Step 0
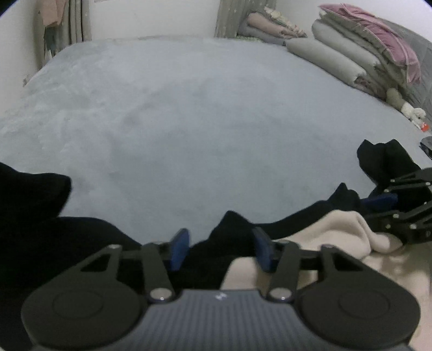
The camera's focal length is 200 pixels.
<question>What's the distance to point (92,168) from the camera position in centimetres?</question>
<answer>about 19.2 cm</answer>
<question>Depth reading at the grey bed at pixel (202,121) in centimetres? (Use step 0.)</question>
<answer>about 28.9 cm</answer>
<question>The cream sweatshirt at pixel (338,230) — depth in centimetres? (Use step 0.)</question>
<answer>about 14.1 cm</answer>
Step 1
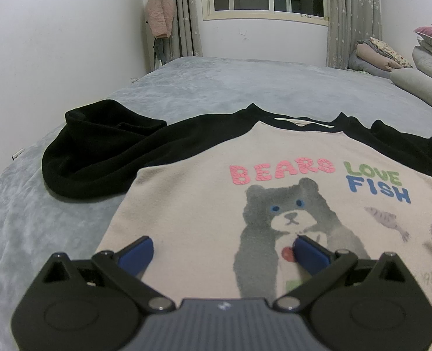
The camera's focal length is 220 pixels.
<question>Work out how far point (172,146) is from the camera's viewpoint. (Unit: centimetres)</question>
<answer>about 22.4 cm</answer>
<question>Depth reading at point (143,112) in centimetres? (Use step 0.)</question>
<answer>about 29.2 cm</answer>
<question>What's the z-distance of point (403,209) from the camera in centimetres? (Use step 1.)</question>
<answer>about 14.9 cm</answer>
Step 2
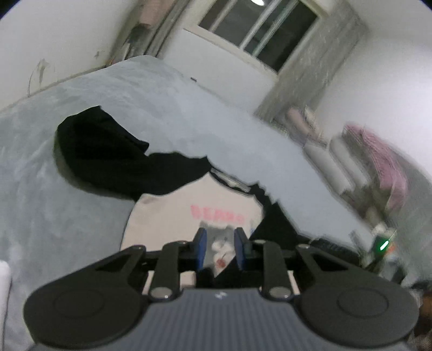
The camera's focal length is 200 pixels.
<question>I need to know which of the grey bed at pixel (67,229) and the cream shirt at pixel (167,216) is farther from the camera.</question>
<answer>the cream shirt</answer>
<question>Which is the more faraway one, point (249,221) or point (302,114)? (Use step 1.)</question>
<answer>point (302,114)</answer>
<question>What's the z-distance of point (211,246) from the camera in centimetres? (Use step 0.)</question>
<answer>about 14.0 cm</answer>
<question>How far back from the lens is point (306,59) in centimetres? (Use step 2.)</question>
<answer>about 206.7 cm</answer>
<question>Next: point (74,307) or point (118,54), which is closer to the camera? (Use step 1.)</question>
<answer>point (74,307)</answer>
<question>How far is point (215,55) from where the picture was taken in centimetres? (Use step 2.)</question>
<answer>about 210.6 cm</answer>
